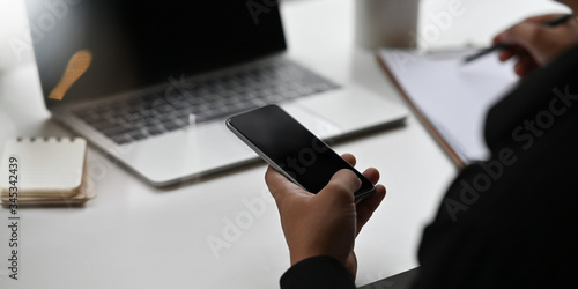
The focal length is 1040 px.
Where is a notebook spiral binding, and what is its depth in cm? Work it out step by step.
Location: (46, 139)
Opposite edges: (16, 139), (78, 138)
Size in the image = √((78 − 16)² + (139 − 138)²) = 62 px
Actual size ≈ 6.2 cm
Distance = focal length × actual size ÷ size in the image = 1040 × 6.2 ÷ 62 = 104.0 cm
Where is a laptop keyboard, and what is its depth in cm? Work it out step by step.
Location: (202, 102)
Opposite edges: (87, 123), (334, 83)
Size in the image = √((334 − 87)² + (123 − 83)²) = 250 px
Actual size ≈ 28.0 cm
Distance = focal length × actual size ÷ size in the image = 1040 × 28.0 ÷ 250 = 116.5 cm
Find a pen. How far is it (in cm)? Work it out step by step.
Location: (508, 46)
Opposite edges: (464, 61), (572, 15)
Size in the image = √((572 − 464)² + (61 − 15)²) = 117 px
Actual size ≈ 11.4 cm
Distance = focal length × actual size ÷ size in the image = 1040 × 11.4 ÷ 117 = 101.3 cm
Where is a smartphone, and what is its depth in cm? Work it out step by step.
Location: (291, 149)
Opposite edges: (234, 116), (368, 194)
Size in the image = √((368 − 234)² + (194 − 116)²) = 155 px
Actual size ≈ 14.1 cm
Distance = focal length × actual size ÷ size in the image = 1040 × 14.1 ÷ 155 = 94.6 cm
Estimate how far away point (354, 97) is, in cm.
117.7
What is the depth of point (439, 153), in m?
1.086
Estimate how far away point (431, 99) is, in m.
1.177
